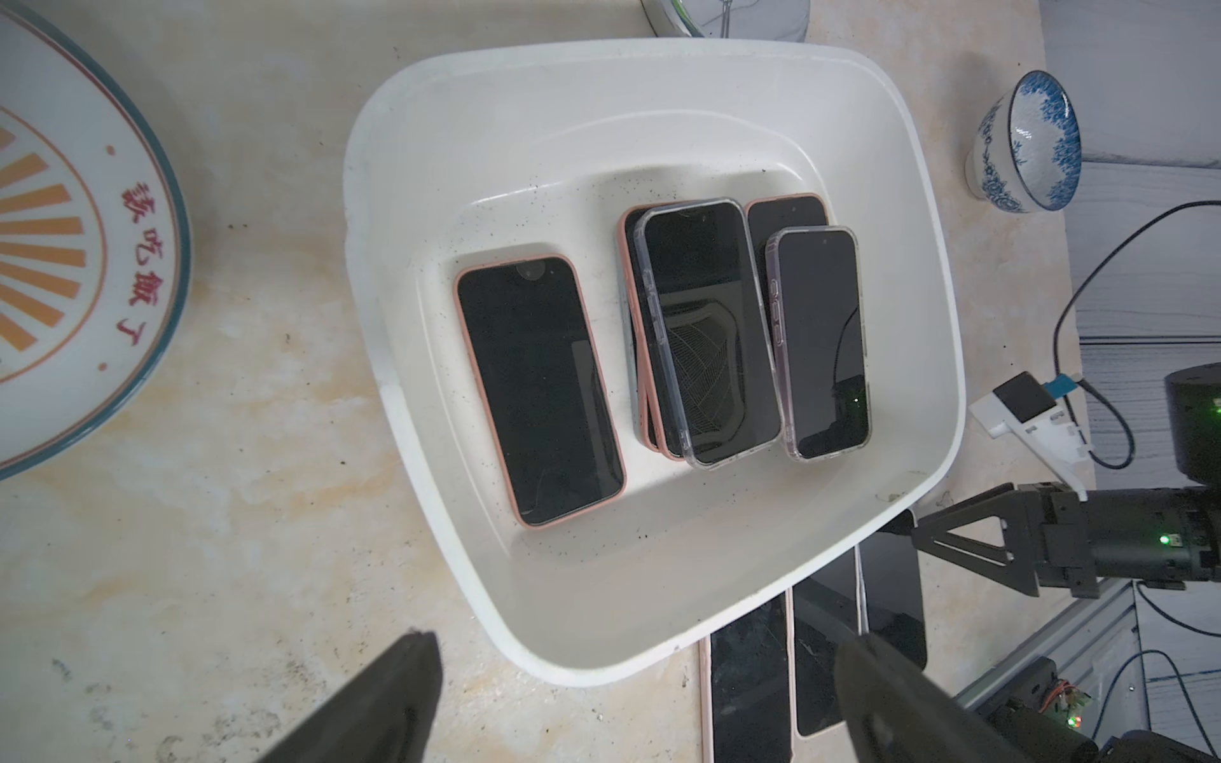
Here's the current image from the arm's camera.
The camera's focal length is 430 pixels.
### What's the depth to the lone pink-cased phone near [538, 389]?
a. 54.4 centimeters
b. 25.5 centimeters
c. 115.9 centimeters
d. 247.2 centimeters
b

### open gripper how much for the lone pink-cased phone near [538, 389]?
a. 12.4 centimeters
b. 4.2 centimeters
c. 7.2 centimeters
c

